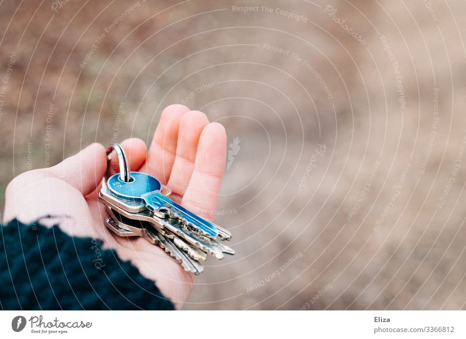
The distance from the camera to the metal key ring @ (x=120, y=161) is 28 cm.
The camera is separated from the silver key @ (x=176, y=230) by 25 cm.
The camera is separated from the bunch of keys by 26 cm.
Seen from the camera, the blue key @ (x=156, y=200) lies at a depth of 26 cm.
